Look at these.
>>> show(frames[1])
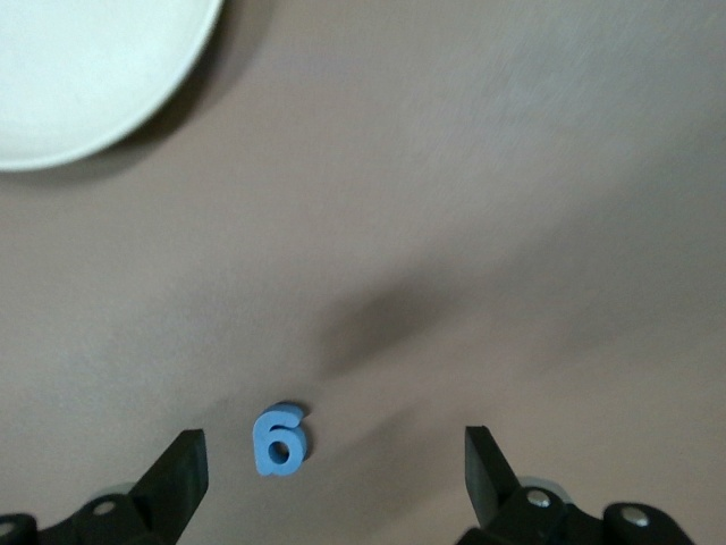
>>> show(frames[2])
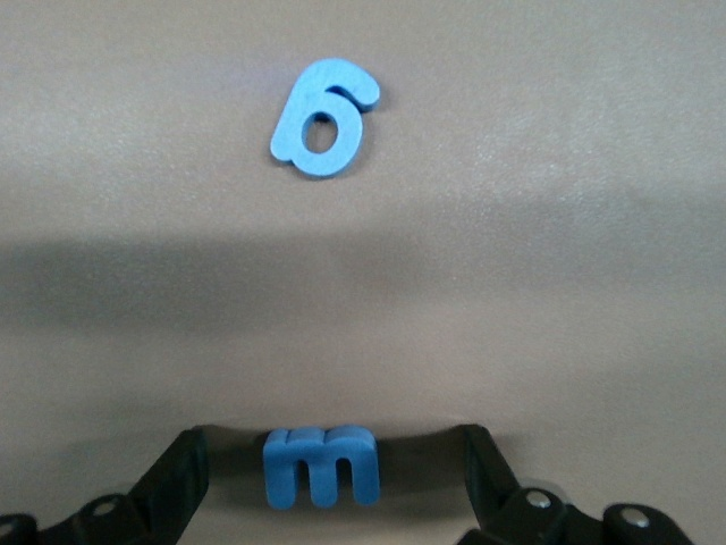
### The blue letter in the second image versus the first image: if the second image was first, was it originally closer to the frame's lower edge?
No.

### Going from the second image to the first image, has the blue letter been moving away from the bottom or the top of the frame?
The top.

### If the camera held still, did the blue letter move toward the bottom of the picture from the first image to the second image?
No.

